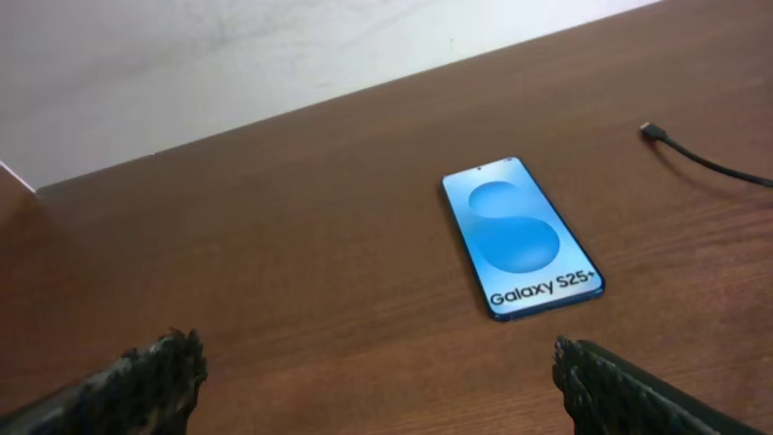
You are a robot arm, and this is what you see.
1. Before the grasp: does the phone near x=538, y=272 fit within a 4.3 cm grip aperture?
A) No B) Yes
A
